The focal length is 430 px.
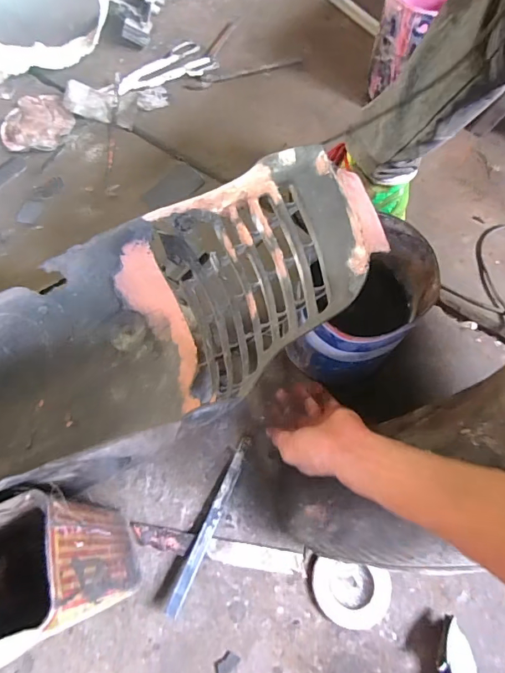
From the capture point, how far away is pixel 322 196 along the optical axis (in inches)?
17.98

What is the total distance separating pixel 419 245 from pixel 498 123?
468 millimetres

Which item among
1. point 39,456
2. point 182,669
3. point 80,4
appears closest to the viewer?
point 182,669

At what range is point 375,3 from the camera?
3.349 ft

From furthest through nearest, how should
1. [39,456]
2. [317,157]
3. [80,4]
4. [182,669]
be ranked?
[80,4]
[39,456]
[182,669]
[317,157]

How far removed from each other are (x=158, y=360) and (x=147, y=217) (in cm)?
19.6

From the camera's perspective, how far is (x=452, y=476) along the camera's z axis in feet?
1.167

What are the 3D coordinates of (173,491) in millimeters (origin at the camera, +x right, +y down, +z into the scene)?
(-111, 214, 590)

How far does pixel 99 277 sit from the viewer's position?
1.949ft

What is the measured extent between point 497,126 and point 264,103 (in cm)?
44.4

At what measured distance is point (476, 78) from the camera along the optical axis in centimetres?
45.8

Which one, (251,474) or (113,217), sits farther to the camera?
(113,217)

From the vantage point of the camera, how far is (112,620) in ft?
1.751

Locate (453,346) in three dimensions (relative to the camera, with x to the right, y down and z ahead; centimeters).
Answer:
(30.4, 1.5, 66.2)

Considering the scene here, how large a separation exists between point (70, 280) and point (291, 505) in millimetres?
436

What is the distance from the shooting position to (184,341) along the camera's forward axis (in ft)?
1.935

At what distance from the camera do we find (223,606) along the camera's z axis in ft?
1.754

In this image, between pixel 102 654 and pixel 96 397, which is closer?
pixel 102 654

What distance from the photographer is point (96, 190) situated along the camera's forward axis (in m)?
0.793

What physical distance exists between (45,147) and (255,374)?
675 millimetres

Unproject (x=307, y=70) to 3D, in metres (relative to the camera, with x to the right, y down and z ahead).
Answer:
(0.116, -0.565, 0.908)

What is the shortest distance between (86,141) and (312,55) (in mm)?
513

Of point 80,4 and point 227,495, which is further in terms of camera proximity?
point 80,4
